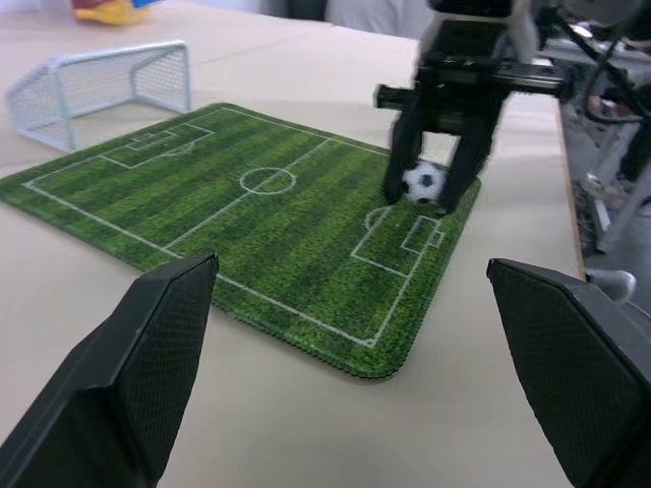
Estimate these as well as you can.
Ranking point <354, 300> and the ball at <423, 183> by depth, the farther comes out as the ball at <423, 183>.
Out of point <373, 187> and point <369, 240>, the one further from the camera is point <373, 187>.
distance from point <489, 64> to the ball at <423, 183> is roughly 67 mm
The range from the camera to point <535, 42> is 214 mm.
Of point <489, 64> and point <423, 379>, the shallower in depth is point <423, 379>.
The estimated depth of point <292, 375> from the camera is 143 mm.
